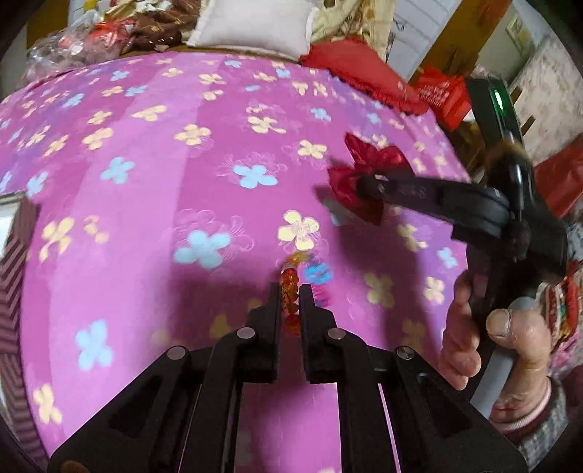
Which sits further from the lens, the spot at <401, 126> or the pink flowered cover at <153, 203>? The spot at <401, 126>.
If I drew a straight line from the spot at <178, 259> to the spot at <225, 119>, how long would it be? 195 mm.
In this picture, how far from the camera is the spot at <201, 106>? 254 mm.
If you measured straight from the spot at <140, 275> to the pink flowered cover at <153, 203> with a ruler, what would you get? 66 mm.
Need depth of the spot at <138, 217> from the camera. 160 mm.
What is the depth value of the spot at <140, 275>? 140 mm.
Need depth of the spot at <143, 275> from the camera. 141 mm.
